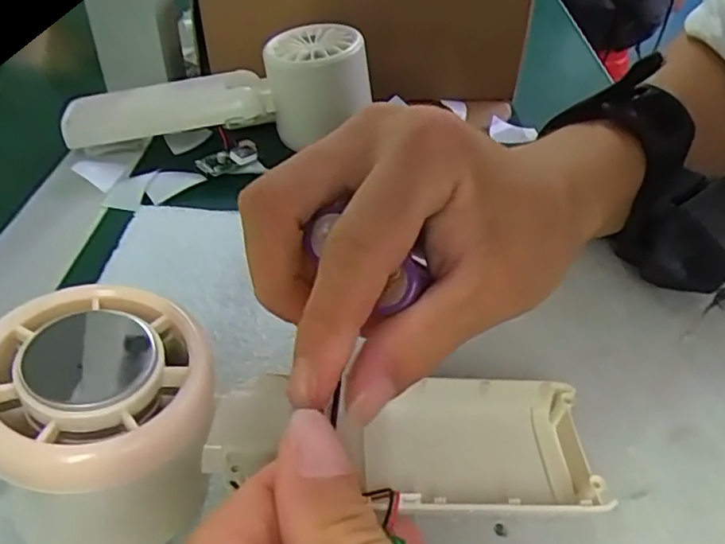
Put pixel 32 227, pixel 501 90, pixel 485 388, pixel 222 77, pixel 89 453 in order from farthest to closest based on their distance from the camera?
pixel 501 90
pixel 222 77
pixel 32 227
pixel 485 388
pixel 89 453

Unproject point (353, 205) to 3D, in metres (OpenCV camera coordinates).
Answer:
(-0.002, -0.017, 0.151)

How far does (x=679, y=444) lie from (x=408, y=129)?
0.14m

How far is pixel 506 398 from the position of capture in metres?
0.19

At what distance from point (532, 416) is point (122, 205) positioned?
220mm

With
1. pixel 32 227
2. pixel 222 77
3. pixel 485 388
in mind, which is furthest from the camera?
pixel 222 77

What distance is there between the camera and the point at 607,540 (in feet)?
0.57

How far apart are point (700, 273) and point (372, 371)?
15.3 centimetres

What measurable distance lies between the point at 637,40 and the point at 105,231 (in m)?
1.30

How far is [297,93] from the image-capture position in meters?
0.33

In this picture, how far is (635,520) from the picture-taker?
179 millimetres

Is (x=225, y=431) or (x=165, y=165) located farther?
(x=165, y=165)

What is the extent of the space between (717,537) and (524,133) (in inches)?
10.17

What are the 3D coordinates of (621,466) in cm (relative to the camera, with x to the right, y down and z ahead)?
(8.2, 6.2, 19.2)

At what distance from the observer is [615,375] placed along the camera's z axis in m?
0.22

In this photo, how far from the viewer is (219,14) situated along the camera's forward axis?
37.4 centimetres

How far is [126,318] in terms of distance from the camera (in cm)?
15.6

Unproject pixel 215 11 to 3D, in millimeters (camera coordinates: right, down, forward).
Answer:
(-90, -159, 369)

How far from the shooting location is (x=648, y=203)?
0.25m

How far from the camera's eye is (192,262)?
10.05 inches

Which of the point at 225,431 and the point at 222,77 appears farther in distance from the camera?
the point at 222,77

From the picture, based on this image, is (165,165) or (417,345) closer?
(417,345)
